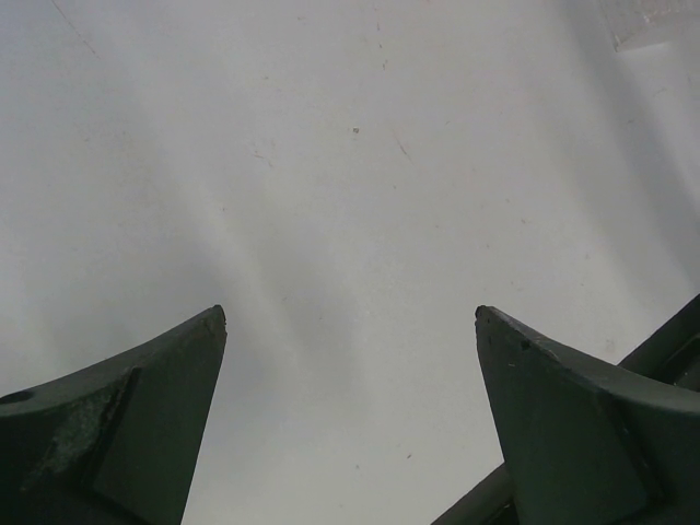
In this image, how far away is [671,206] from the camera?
382 millimetres

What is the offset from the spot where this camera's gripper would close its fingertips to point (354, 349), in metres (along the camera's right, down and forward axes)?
(0.003, 0.035, 0.119)

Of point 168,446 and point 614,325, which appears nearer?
point 168,446

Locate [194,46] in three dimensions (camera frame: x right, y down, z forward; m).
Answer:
(-0.100, -0.137, 0.265)

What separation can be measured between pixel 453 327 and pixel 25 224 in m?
0.259

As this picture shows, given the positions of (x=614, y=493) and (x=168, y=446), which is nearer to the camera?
(x=614, y=493)

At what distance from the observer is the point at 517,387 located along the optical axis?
109 mm

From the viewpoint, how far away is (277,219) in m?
0.265

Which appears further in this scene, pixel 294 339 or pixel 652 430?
pixel 294 339

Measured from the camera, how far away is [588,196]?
0.352m

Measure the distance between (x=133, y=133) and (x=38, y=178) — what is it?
0.179ft

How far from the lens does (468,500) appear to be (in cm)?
27.8

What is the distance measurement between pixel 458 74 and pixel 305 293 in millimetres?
208

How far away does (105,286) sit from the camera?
0.229 m

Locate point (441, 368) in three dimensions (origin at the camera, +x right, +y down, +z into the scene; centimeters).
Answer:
(5.9, 6.8, 28.6)

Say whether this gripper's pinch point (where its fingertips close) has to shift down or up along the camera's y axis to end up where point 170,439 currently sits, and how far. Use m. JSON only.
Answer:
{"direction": "down", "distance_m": 0.025}

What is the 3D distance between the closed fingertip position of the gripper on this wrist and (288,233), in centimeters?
12.8

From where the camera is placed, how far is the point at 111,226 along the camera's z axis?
23.4cm

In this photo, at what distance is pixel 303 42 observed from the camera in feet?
0.949

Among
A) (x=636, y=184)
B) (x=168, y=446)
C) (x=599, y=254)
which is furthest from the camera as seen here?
(x=636, y=184)

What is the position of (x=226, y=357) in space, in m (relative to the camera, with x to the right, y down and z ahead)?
(-0.072, 0.052, 0.243)

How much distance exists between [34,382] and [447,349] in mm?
237

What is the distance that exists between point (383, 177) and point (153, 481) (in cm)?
23.5

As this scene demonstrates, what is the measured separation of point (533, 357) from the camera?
10.0cm

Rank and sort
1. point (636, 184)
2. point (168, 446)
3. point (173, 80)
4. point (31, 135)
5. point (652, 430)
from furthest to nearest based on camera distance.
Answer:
point (636, 184) > point (173, 80) > point (31, 135) > point (168, 446) > point (652, 430)

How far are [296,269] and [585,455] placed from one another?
0.204 meters

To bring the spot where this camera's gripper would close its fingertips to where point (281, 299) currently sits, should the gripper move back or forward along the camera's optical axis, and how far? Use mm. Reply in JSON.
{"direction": "forward", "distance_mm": 109}
